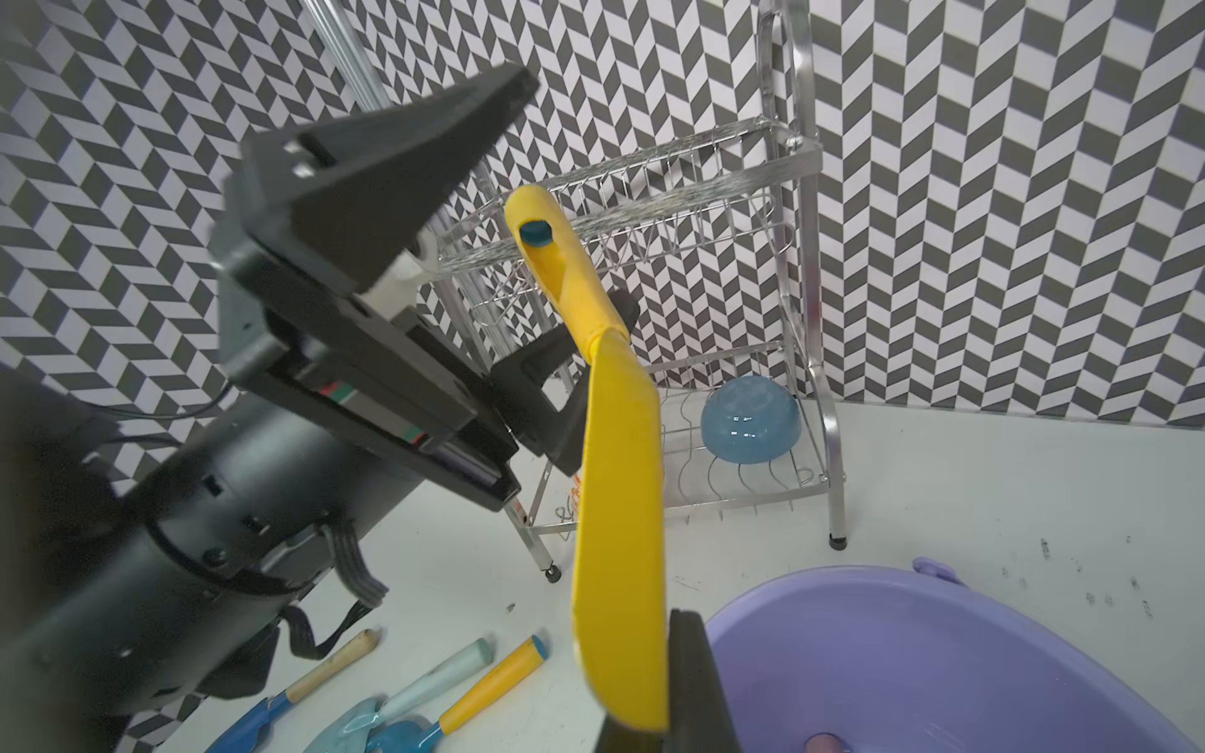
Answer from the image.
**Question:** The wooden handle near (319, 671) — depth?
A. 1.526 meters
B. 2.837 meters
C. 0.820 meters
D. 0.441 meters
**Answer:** D. 0.441 meters

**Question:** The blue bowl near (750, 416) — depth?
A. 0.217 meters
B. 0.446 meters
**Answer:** B. 0.446 meters

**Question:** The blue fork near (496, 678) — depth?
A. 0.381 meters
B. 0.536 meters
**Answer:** A. 0.381 meters

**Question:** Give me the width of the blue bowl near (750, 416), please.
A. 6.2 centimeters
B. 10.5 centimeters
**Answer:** B. 10.5 centimeters

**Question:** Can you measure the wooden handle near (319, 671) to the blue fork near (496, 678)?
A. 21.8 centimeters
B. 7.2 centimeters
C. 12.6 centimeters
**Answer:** A. 21.8 centimeters

